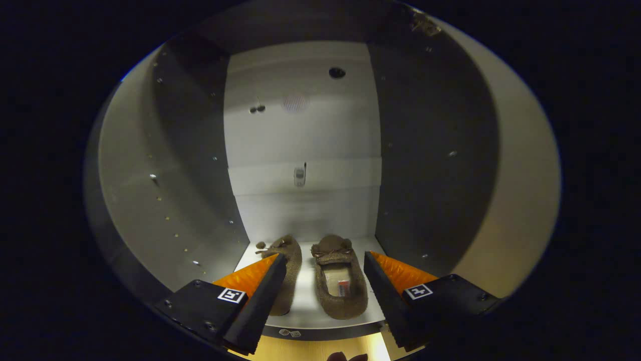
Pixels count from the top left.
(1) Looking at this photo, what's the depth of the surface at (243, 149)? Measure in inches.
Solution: 12.9
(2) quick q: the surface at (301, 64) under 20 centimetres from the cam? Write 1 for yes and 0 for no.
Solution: 0
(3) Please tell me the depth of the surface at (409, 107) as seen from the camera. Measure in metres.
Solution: 0.195
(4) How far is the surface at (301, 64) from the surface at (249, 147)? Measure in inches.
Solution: 9.7
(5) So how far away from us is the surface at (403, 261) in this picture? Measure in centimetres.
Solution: 23.0
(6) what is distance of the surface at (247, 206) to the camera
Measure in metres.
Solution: 0.368
